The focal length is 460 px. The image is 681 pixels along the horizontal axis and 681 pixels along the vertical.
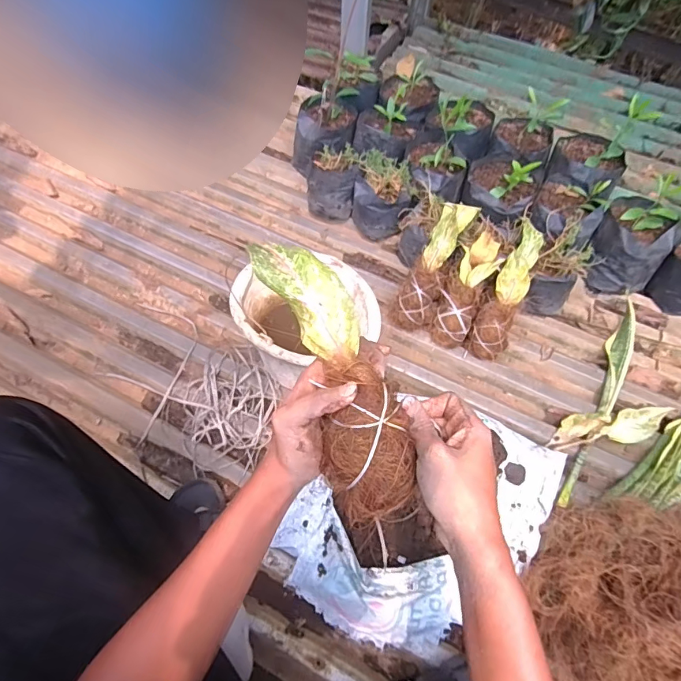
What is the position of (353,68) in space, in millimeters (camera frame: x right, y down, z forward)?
(33, -690, 1161)

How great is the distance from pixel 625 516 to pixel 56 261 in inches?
46.53

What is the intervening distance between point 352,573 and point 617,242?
2.642 ft

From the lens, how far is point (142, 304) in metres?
0.972

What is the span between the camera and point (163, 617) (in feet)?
1.172

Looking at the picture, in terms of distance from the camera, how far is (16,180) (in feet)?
3.700

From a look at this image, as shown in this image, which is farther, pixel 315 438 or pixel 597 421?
pixel 597 421

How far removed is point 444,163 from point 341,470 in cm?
85.4

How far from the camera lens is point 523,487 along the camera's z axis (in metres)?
0.710

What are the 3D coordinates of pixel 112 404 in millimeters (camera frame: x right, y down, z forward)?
(-423, 120, 849)

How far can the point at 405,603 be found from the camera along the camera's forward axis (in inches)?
24.80

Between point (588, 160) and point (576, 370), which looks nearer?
point (576, 370)

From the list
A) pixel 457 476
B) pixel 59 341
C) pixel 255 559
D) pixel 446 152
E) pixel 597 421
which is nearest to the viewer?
pixel 457 476

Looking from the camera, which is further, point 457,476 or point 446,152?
point 446,152

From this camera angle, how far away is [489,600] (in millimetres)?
323

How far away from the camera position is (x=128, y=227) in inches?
42.40

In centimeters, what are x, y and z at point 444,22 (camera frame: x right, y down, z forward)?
(34.6, -106.2, 152.6)

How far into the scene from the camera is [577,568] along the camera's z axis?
631mm

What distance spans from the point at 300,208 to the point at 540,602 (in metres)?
0.935

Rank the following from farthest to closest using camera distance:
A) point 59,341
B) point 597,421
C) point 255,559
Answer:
1. point 59,341
2. point 597,421
3. point 255,559

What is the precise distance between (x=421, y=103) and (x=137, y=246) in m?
0.765

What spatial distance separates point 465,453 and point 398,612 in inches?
15.50

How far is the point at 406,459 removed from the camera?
367 mm
